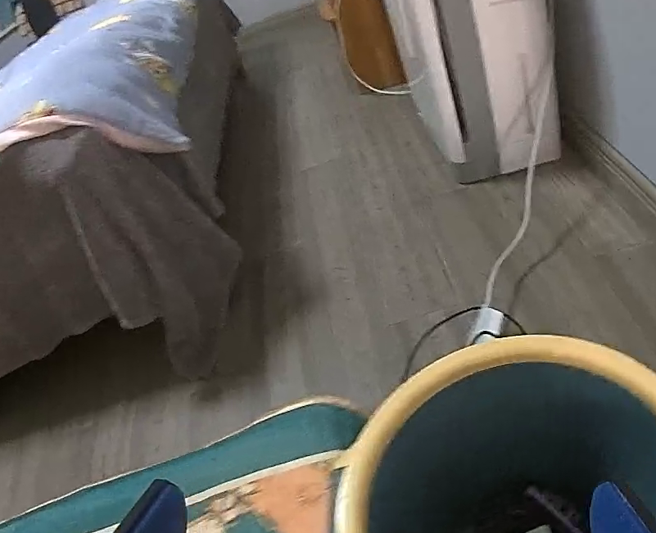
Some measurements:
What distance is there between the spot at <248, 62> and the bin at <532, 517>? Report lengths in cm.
approx. 235.6 cm
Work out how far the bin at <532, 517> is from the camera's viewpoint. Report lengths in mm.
approx. 445 mm
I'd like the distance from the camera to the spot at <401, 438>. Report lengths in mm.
approx. 351 mm
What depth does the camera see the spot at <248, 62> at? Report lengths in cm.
approx. 233.1 cm
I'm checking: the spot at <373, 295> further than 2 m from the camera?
no
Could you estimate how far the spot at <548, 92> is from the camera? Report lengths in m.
approx. 0.868 m
